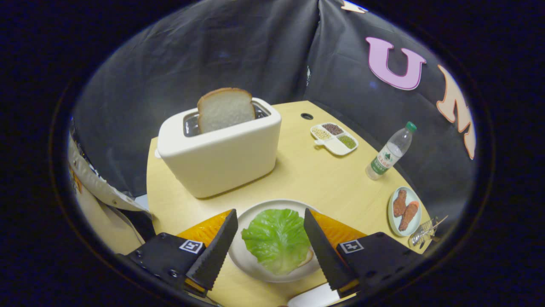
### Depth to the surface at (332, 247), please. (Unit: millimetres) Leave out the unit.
69

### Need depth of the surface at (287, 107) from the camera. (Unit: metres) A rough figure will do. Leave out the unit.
0.59

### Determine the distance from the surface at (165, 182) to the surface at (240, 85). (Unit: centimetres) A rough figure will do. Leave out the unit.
62

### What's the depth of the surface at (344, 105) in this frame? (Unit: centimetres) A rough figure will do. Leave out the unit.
57

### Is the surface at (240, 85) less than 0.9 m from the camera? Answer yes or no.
Yes

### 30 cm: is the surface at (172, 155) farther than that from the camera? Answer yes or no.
No

